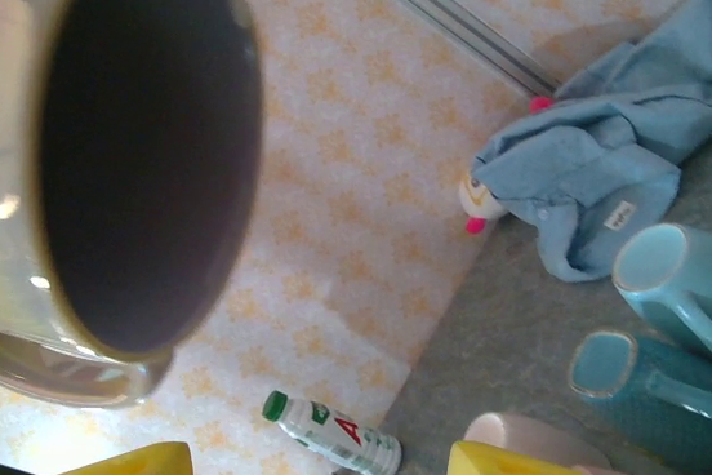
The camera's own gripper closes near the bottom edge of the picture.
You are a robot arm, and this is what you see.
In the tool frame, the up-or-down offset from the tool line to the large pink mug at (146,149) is 1.7 inches up.
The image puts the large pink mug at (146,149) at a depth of 5.3 inches.
